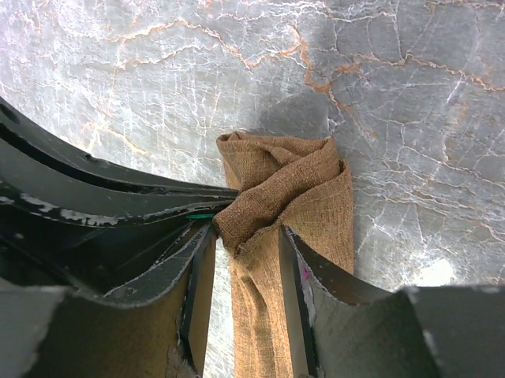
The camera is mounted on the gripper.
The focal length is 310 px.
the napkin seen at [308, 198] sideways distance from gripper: 1 inch right
